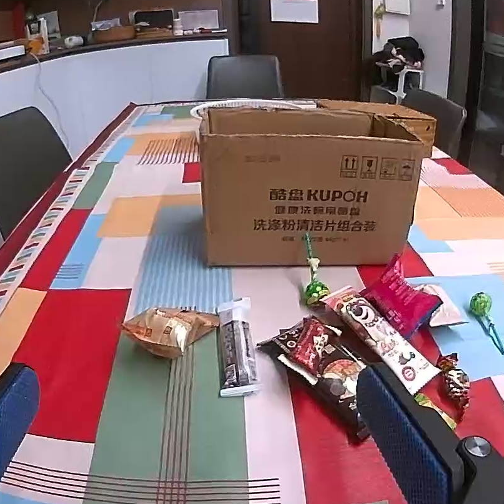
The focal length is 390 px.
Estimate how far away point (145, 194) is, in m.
0.614
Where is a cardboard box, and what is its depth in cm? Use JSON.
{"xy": [335, 176], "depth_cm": 35.4}
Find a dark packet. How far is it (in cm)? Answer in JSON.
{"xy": [307, 349], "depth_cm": 27.7}
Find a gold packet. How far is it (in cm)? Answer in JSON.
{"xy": [165, 332], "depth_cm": 29.8}
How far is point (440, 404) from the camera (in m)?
0.247
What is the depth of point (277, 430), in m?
0.254
